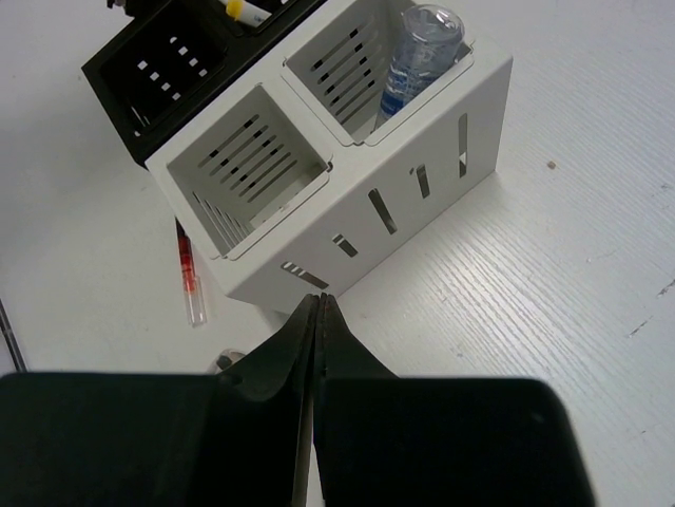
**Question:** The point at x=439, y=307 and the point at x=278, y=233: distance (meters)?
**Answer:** Straight line: 0.15 meters.

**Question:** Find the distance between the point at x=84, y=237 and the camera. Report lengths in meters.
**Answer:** The point at x=84, y=237 sits about 0.43 meters away.

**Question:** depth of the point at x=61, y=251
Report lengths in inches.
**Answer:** Depth: 17 inches.

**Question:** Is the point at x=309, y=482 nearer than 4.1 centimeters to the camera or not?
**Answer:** no

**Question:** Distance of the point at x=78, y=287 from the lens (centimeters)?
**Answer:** 41 centimeters.

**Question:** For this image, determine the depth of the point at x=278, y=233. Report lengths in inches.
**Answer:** Around 8 inches.

